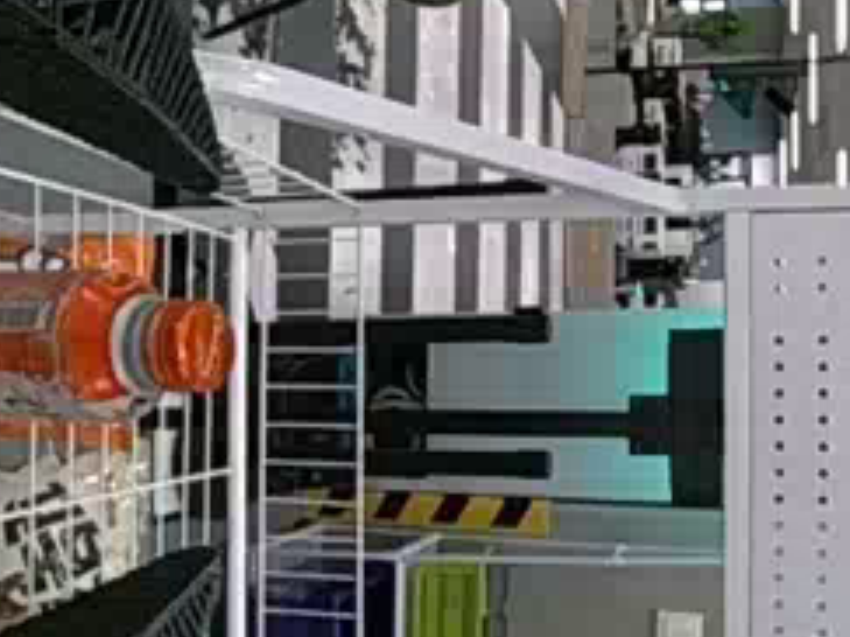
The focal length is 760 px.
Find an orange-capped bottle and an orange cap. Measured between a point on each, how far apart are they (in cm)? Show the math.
Orange-capped bottle: pixel (40, 344), depth ~ 28.8 cm
Orange cap: pixel (190, 355), depth ~ 29.7 cm
Gap in the image plane ~ 5.4 cm
Depth gap = 29.7 - 28.8 = 0.9 cm
Total distance = sqrt(gap in the image plane**2 + depth gap**2) = sqrt(5.4**2 + 0.9**2) = 5.5 cm
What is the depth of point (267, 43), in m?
2.21
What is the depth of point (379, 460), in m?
1.80
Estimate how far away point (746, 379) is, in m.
0.46
